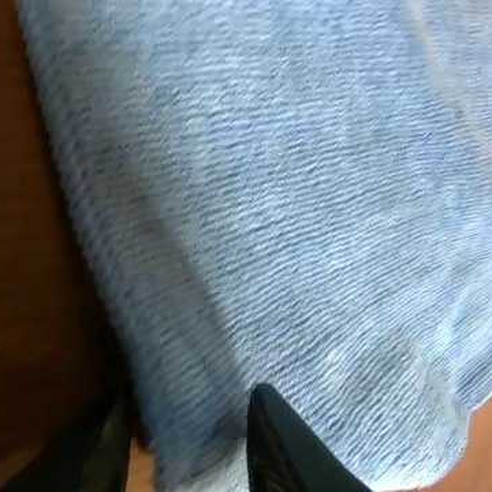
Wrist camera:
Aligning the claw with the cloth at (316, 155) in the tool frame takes 37 millimetres to the right and 41 millimetres up.
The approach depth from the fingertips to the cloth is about 52 millimetres.
